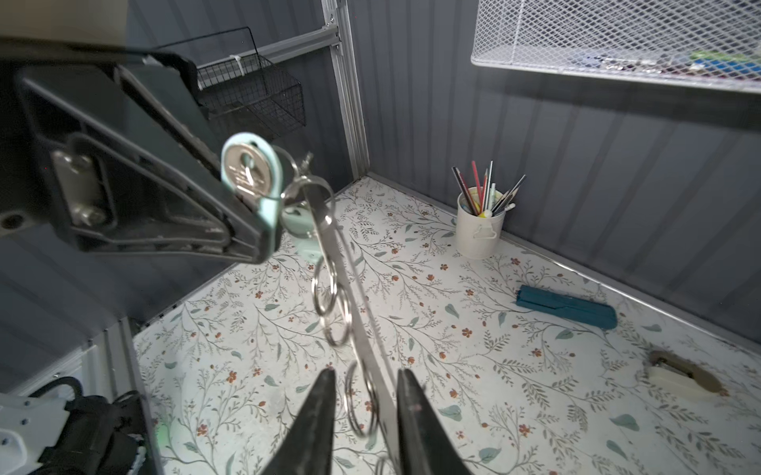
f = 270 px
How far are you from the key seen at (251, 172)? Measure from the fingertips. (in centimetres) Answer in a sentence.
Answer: Distance from the claw tips to the key seen at (251, 172) is estimated at 7.8 cm.
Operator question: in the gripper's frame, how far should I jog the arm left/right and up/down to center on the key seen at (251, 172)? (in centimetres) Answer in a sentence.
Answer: The sideways and vertical offset from the gripper's axis to the key seen at (251, 172) is 3.7 cm left and 6.4 cm up.
